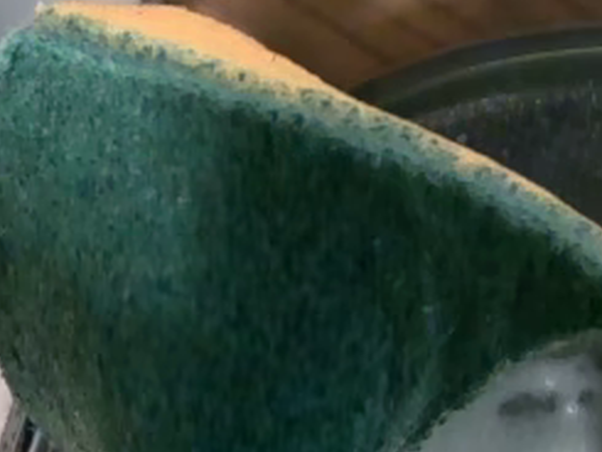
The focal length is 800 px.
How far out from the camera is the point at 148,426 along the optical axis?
7.1 cm

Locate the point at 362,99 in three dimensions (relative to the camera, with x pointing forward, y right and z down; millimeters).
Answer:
(231, 16, -35)

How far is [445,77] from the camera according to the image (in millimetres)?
239

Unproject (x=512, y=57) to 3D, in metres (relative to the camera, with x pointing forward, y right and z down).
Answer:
(0.245, 0.060, -0.048)

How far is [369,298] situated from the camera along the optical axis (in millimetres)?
71

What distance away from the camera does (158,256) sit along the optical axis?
0.070 meters

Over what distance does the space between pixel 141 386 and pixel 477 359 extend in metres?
0.030

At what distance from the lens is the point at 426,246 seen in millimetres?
71

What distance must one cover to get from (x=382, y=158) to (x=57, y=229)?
0.098 feet

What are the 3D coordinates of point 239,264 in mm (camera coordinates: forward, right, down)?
(69, -5, 3)

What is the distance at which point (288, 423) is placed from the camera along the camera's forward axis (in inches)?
2.78

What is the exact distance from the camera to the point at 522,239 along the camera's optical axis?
7.2cm

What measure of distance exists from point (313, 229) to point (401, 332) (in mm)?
12

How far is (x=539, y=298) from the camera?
73 millimetres

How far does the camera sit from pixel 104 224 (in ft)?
0.231
